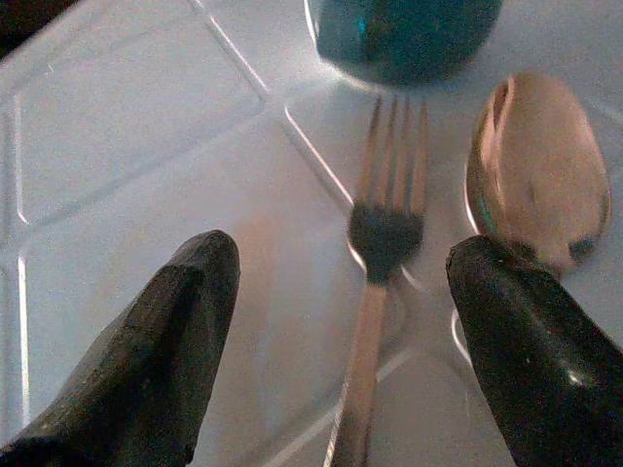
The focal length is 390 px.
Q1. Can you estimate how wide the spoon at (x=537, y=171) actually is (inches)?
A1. Close to 1.6 inches.

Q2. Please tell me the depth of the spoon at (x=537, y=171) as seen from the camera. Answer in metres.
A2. Maybe 0.106 metres.

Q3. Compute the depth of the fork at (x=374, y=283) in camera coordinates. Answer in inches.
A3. The depth is 4.2 inches.

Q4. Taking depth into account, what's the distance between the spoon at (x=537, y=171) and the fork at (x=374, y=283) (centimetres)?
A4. They're about 5.4 centimetres apart.

